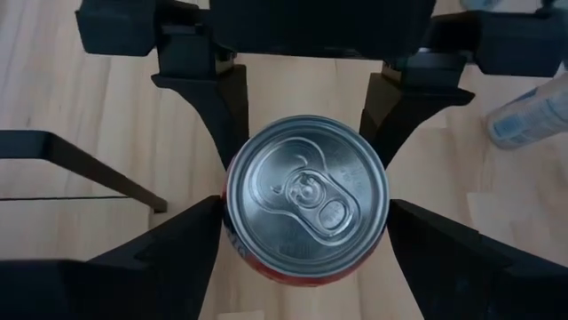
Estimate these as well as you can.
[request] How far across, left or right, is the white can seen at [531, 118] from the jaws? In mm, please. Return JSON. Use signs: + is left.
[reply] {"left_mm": -247}
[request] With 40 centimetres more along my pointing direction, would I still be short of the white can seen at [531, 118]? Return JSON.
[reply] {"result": false}
